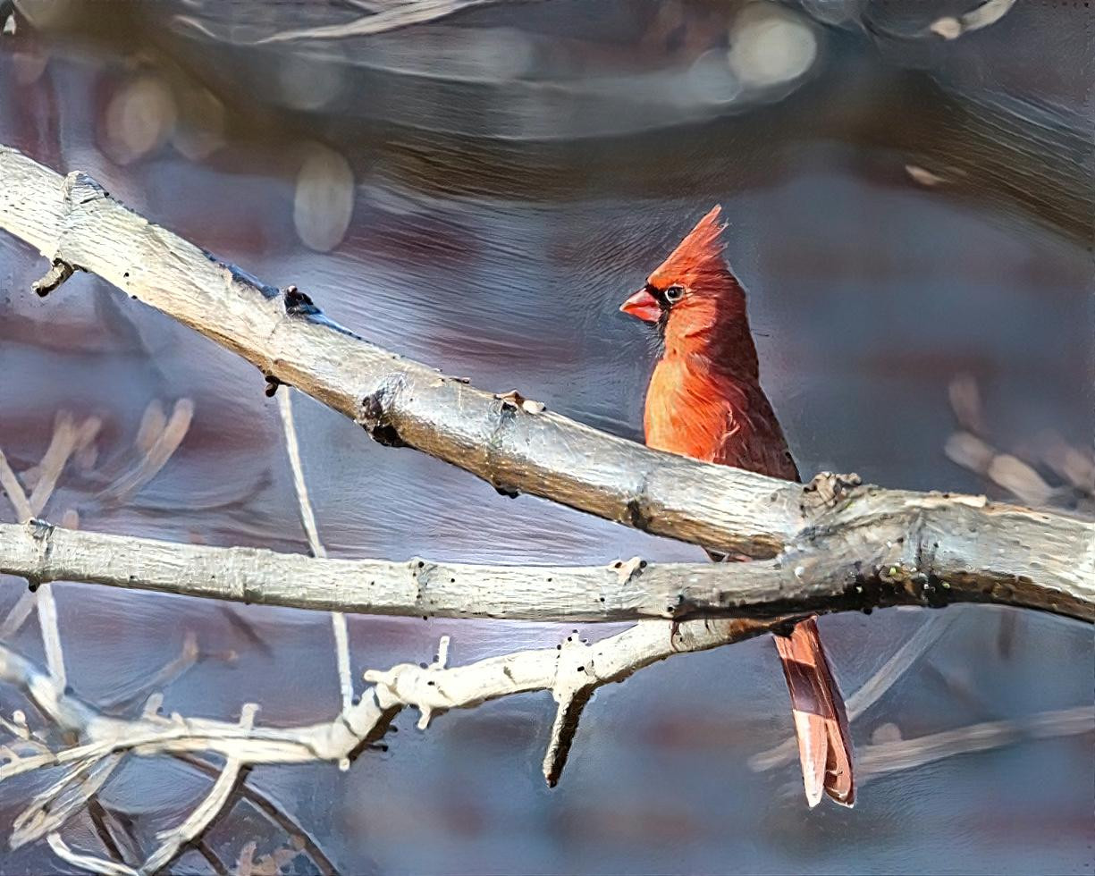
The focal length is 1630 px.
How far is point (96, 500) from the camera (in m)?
0.611
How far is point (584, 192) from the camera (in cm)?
60.2
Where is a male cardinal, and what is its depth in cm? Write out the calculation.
Pixel: (743, 439)
Opposite edges: (677, 247), (843, 803)
Size in the image = √((843 - 677)² + (803 - 247)²) = 580 px
Actual size ≈ 21.0 cm
Distance = focal length × actual size / size in the image = 1630 × 21.0 / 580 = 59.0 cm
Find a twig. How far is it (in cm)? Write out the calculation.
Pixel: (315, 542)
Opposite edges: (282, 393), (351, 704)
Size in the image = √((351 - 282)² + (704 - 393)²) = 319 px
Actual size ≈ 11.8 cm
Distance = focal length × actual size / size in the image = 1630 × 11.8 / 319 = 60.3 cm
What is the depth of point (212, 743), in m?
0.607
